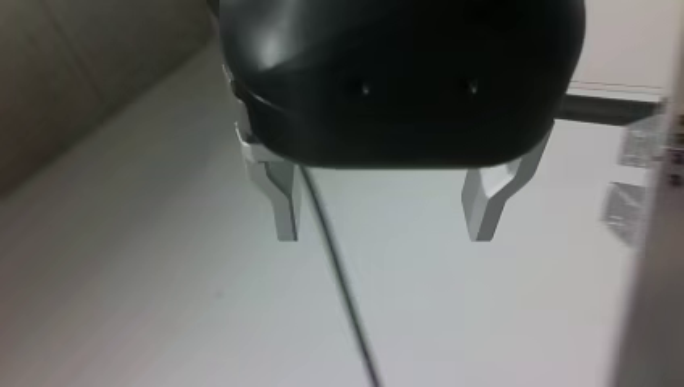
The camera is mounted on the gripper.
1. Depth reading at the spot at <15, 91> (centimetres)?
174.5 cm
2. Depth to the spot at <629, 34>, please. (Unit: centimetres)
53.5 cm
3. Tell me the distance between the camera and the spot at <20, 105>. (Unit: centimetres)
177.3 cm
